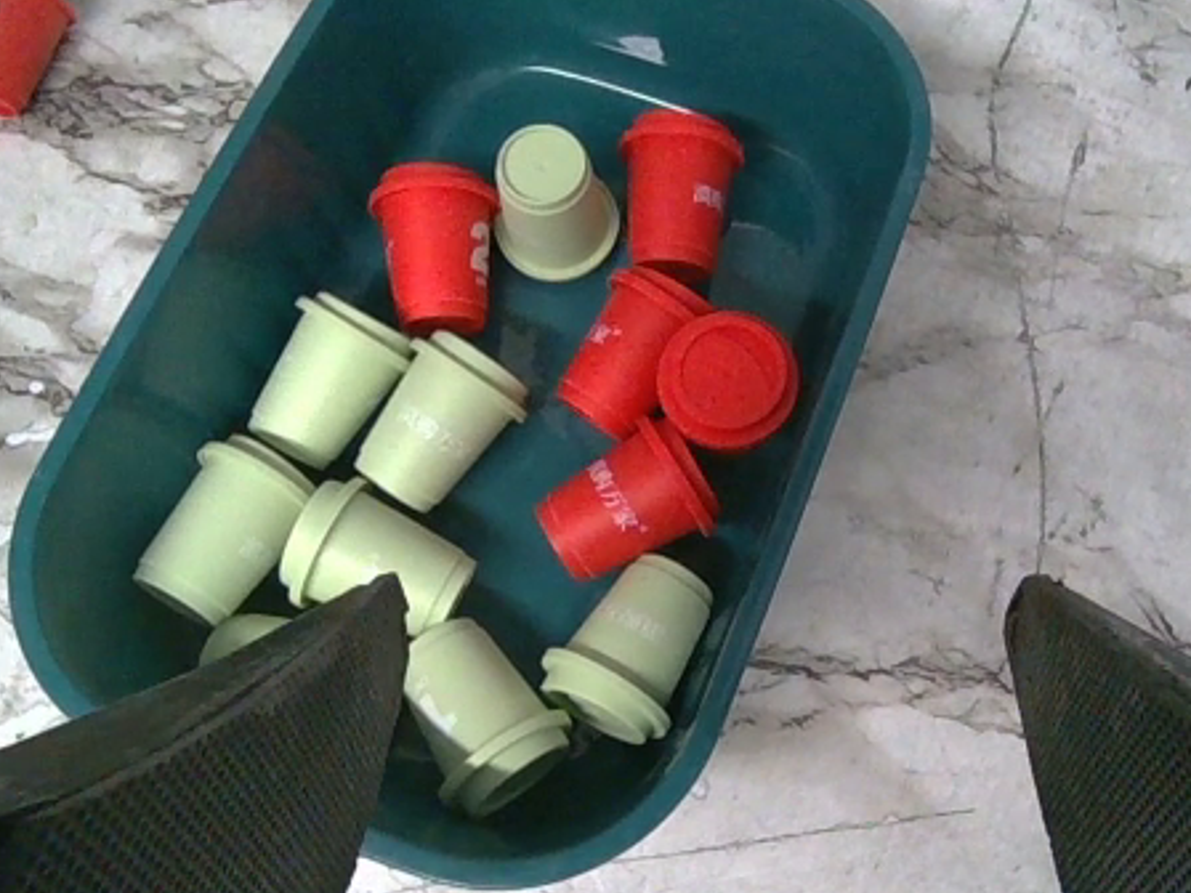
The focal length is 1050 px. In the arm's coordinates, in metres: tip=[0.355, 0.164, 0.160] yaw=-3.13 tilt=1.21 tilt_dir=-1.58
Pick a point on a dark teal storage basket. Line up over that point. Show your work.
Dark teal storage basket: at (490, 9)
Where the gripper would land: (684, 713)
Gap right in the picture ≈ -0.061 m
Gap up in the picture ≈ 0.208 m
Picture right, in the arm's axes = (cos(yaw), sin(yaw)) = (cos(-3.13), sin(-3.13)) = (-1.000, -0.012)
Picture up, in the arm's axes = (-sin(yaw), cos(yaw)) = (0.012, -1.000)
Move = gap right × picture right + gap up × picture up = -0.061 × (-1.000, -0.012) + 0.208 × (0.012, -1.000) = (0.063, -0.207) m
New position = tip + move = (0.355, 0.164) + (0.063, -0.207) = (0.418, -0.043) m
Distance to move = √(0.063² + (-0.207)²) = 0.216 m
Already lined up (within 0.02 m)? 0.216 ≥ 0.02, so no
